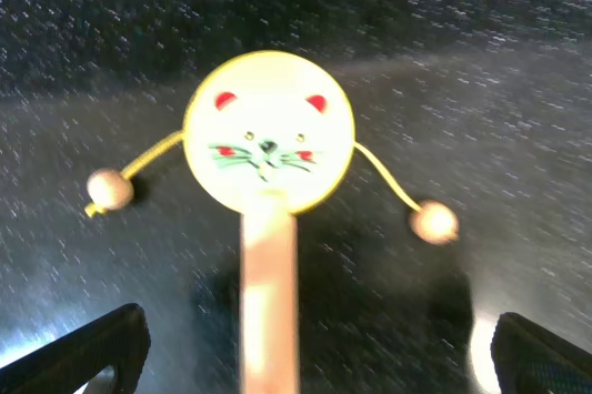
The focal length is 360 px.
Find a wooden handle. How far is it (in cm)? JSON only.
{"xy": [269, 229], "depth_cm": 10.8}
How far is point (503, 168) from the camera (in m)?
0.116
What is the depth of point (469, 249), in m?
0.116
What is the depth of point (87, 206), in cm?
12.3
